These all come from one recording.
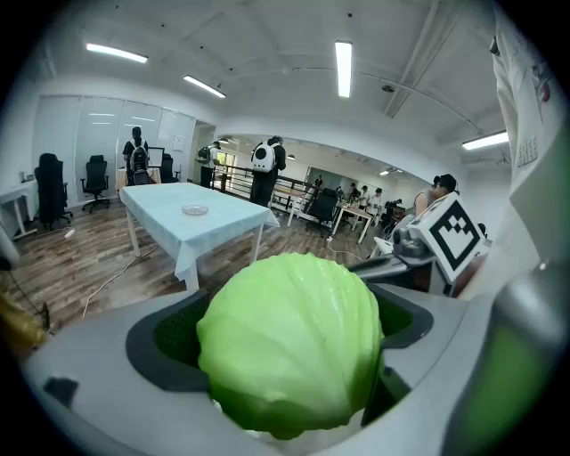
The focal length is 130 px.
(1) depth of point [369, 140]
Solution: 2.87 metres
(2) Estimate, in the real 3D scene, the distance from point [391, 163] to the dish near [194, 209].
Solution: 4.27 metres
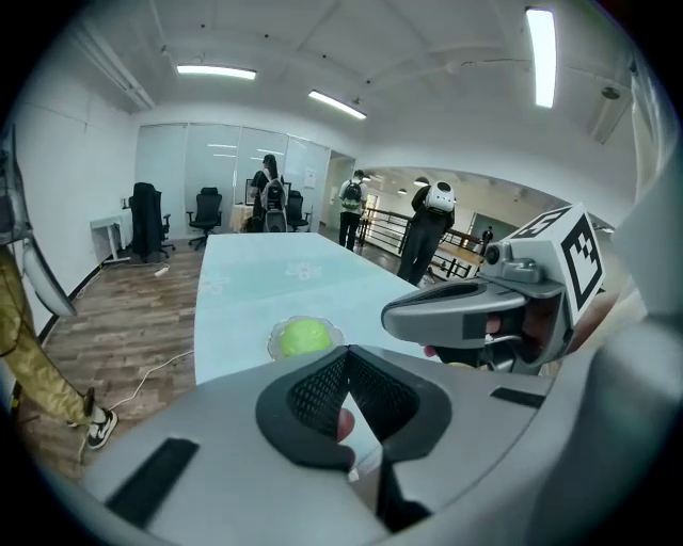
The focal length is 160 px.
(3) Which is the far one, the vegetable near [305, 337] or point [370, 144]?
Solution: point [370, 144]
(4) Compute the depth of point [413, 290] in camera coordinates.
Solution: 0.64 metres
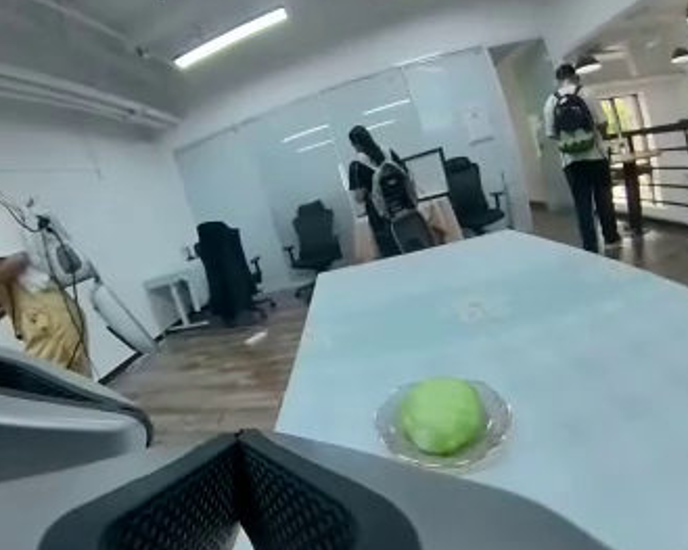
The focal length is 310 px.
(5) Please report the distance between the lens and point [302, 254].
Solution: 3.72 metres
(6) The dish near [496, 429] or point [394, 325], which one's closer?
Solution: the dish near [496, 429]
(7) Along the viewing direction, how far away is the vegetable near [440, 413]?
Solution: 0.34 metres
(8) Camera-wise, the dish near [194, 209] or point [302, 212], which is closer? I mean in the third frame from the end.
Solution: the dish near [194, 209]
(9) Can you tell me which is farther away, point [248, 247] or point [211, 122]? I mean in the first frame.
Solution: point [211, 122]
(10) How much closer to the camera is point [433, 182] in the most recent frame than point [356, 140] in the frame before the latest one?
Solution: 0.89 metres
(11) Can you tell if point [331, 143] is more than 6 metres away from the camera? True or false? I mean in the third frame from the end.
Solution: false
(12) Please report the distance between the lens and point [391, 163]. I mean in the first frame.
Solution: 2.86 metres
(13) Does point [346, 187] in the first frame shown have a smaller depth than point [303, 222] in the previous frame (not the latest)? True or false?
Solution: false
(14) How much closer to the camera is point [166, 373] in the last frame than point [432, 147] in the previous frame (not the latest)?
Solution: 0.47 metres
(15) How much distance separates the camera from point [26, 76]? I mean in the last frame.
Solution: 1.35 metres
